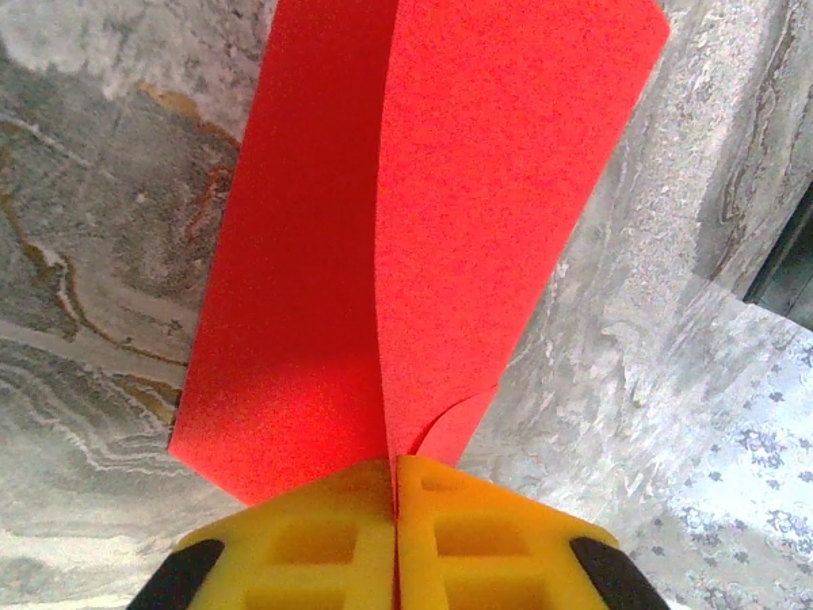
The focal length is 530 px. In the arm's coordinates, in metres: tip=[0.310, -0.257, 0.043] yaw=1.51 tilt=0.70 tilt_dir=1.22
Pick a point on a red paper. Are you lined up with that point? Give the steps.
Red paper: at (404, 209)
Where the gripper would land, going straight down: (340, 427)
Offset right in the picture ≈ 0.022 m
Offset up in the picture ≈ 0.037 m
Picture right, in the arm's axes = (cos(yaw), sin(yaw)) = (cos(1.51), sin(1.51)) = (0.061, 0.998)
Picture up, in the arm's axes = (-sin(yaw), cos(yaw)) = (-0.998, 0.061)
Move = offset right * picture right + offset up * picture up = 0.022 * (0.061, 0.998) + 0.037 * (-0.998, 0.061) = (-0.036, 0.024) m
Target = tip + move = (0.310, -0.257) + (-0.036, 0.024) = (0.274, -0.233) m
Length of the move = sqrt((-0.036)^2 + 0.024^2) = 0.043 m
Lined up (within 0.02 m)? 0.043 >= 0.02, so no
